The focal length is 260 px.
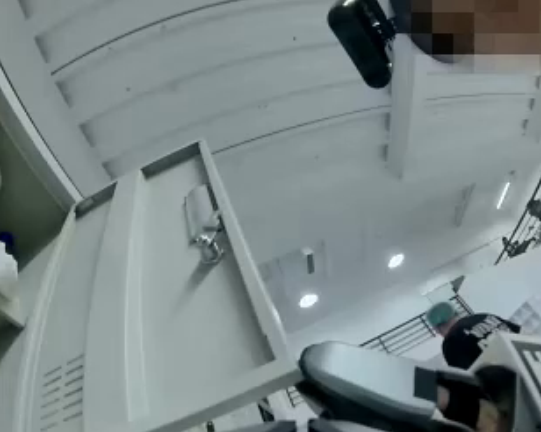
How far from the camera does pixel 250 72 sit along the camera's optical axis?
1407 millimetres

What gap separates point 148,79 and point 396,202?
1.806m

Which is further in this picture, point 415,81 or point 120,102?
point 415,81

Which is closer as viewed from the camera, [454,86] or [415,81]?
[415,81]

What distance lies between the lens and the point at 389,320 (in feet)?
18.968

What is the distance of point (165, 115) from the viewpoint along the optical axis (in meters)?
1.391

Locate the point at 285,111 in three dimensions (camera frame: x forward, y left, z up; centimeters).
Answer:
(156.7, -7.8, 60.7)

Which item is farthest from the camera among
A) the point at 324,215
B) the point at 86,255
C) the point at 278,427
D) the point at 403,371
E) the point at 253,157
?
the point at 324,215

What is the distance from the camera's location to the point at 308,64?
4.759 ft

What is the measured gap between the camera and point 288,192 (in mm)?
1859

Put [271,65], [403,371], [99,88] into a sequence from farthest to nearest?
[271,65], [99,88], [403,371]

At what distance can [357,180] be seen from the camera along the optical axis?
6.400ft

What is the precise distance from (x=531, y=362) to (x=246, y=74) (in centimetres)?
157.1

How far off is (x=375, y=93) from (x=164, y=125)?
4.106 feet

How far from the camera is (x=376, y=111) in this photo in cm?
170.9

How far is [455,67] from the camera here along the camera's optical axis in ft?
5.337

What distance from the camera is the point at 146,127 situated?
1.387 meters

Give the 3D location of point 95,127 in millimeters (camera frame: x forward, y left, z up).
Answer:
(1293, 884, 493)

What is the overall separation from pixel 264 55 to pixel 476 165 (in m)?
1.969

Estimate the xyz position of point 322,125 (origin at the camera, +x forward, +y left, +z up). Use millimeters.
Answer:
(1669, -309, 571)

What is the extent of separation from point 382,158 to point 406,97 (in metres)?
0.499

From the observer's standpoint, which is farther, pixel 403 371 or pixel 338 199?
pixel 338 199

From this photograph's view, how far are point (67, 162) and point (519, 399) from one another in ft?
5.111
